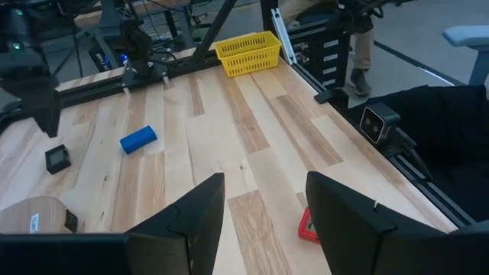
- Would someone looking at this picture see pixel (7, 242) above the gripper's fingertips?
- no
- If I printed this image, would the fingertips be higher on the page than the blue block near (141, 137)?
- no
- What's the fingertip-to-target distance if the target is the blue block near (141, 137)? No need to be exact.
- 0.41 m
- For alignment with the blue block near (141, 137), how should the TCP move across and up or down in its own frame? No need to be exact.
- left by 0.21 m, down by 0.10 m
